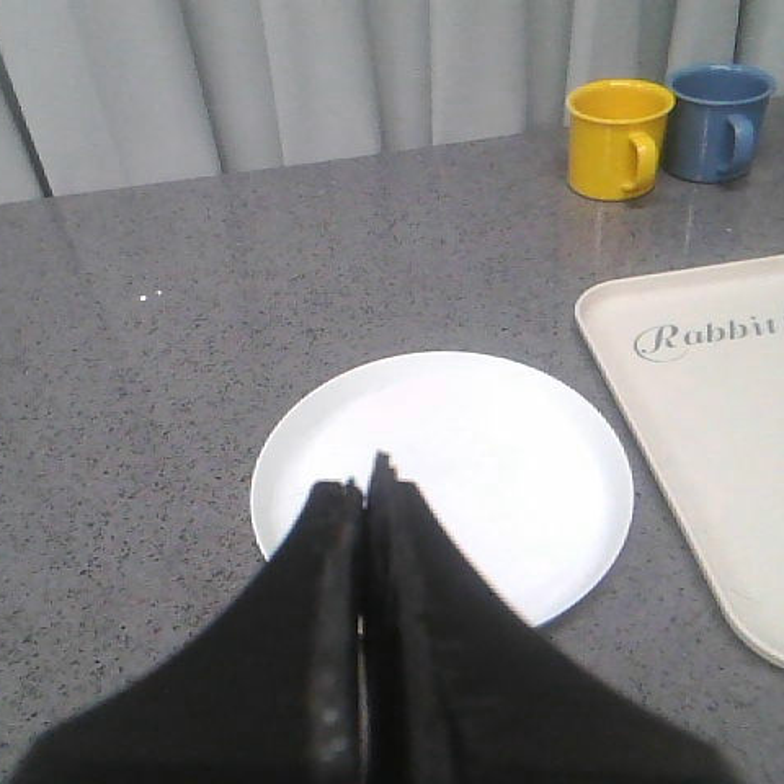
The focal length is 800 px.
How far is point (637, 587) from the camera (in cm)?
35.6
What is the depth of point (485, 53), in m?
0.677
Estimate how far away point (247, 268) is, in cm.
59.3
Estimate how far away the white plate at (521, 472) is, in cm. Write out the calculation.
Actual span ~ 18.5 cm
Edges: (275, 429), (629, 519)
Span in the image = sqrt((629 - 275)**2 + (519 - 429)**2) = 365 px
Distance from the camera = focal length * actual span / span in the image = 800 * 18.5 / 365 = 40.5 cm
